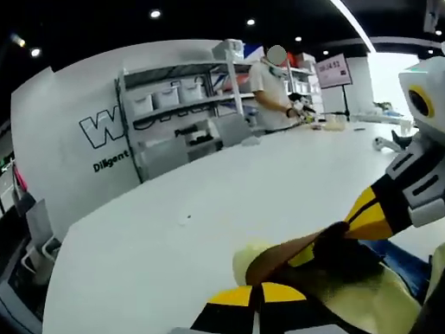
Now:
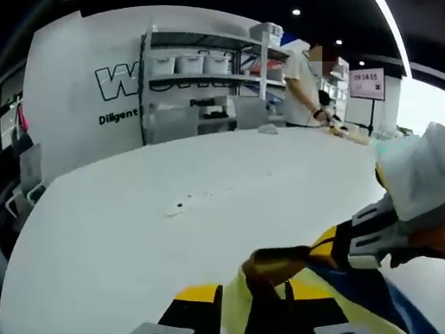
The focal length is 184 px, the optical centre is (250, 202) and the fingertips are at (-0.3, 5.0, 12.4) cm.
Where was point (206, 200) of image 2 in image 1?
[209, 215]
